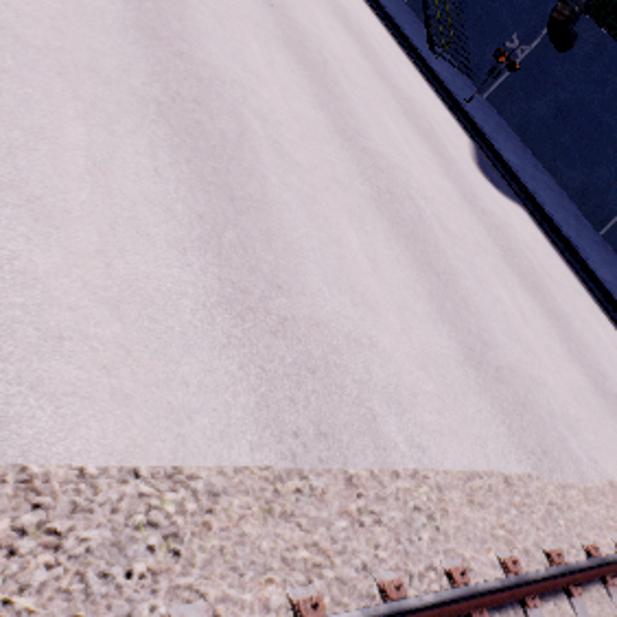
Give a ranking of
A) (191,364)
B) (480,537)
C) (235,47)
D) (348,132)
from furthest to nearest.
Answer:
(348,132) → (235,47) → (480,537) → (191,364)

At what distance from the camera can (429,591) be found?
5.57 m

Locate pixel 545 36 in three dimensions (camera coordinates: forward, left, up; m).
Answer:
(24.28, -8.98, 10.35)

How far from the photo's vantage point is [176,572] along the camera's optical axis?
4.42m

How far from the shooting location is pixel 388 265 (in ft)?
31.3

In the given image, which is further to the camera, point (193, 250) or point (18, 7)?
point (18, 7)

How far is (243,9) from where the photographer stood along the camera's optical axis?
13528 millimetres

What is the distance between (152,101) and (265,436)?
4533 millimetres

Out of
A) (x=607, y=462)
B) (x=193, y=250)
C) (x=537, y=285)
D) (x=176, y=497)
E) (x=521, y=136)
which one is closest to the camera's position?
(x=176, y=497)

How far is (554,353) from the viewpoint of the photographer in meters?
11.4

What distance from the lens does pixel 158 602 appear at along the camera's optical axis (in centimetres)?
421

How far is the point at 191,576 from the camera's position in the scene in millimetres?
4453

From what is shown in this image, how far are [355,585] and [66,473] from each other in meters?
2.01

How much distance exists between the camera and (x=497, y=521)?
6.85 m

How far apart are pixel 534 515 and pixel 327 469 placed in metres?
2.72

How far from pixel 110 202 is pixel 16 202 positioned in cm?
89

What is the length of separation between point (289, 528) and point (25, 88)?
473 cm

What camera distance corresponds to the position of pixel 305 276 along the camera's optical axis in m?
7.92

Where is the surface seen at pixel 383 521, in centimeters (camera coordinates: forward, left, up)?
(585, -65, -162)

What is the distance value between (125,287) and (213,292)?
892 millimetres

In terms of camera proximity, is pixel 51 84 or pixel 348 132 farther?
pixel 348 132

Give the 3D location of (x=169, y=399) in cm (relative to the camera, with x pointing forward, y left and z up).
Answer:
(551, 92, -59)

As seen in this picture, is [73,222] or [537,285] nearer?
[73,222]
